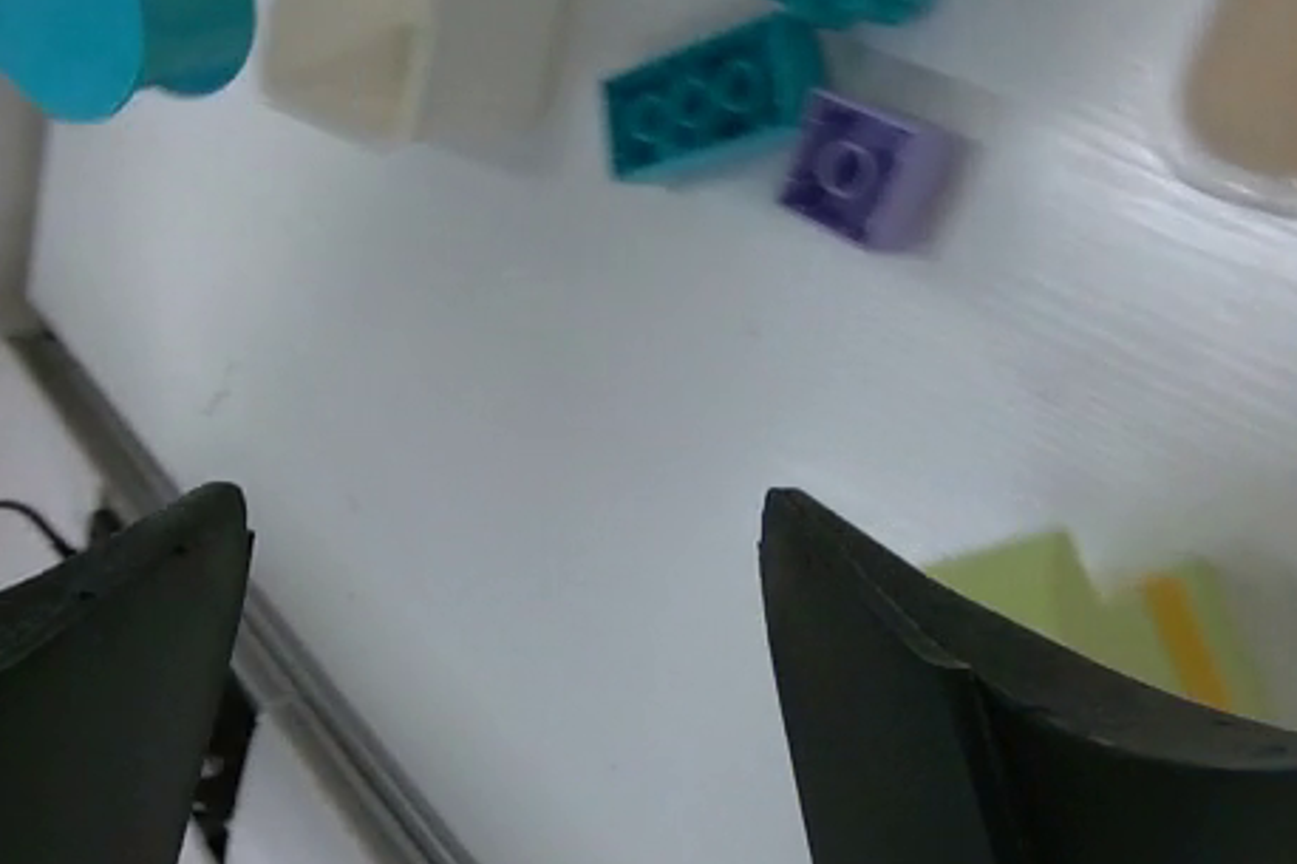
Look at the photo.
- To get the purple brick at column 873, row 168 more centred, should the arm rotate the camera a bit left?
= no
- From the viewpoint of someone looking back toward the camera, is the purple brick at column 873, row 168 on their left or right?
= left
